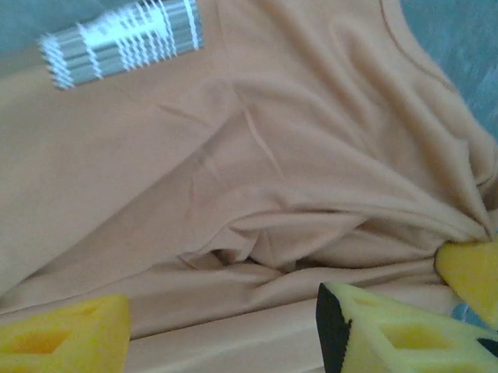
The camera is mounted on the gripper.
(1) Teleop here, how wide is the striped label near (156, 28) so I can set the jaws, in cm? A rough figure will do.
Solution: 3
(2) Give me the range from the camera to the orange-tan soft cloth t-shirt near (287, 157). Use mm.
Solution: 184
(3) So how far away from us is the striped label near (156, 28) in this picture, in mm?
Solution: 173
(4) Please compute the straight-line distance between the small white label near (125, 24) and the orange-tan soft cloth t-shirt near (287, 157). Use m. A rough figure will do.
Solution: 0.11
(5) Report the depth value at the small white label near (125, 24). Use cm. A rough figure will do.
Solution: 17
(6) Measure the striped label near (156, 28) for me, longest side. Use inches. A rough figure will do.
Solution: 3
